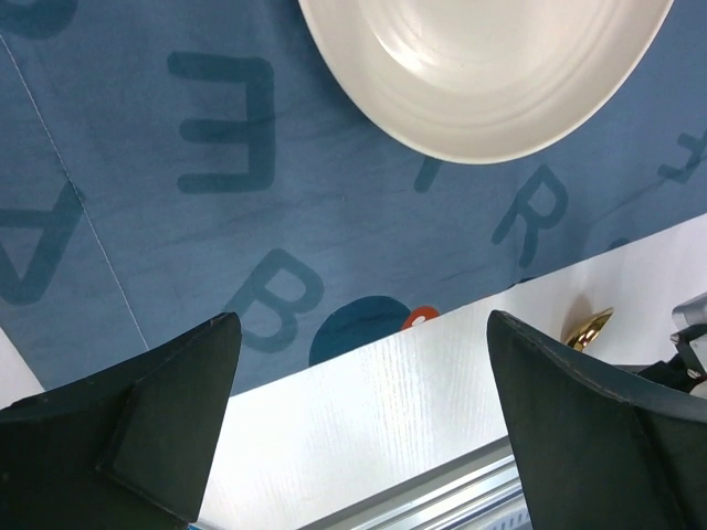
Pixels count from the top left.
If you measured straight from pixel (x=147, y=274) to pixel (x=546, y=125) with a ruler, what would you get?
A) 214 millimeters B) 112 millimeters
A
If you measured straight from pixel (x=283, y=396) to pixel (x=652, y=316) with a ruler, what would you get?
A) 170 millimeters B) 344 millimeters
B
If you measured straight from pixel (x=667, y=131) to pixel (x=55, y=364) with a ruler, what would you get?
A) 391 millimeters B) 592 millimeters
A
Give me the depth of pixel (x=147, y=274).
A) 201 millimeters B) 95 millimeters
A
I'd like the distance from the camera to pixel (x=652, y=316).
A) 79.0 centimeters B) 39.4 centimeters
B
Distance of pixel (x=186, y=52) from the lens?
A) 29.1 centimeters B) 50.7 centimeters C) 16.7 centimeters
C
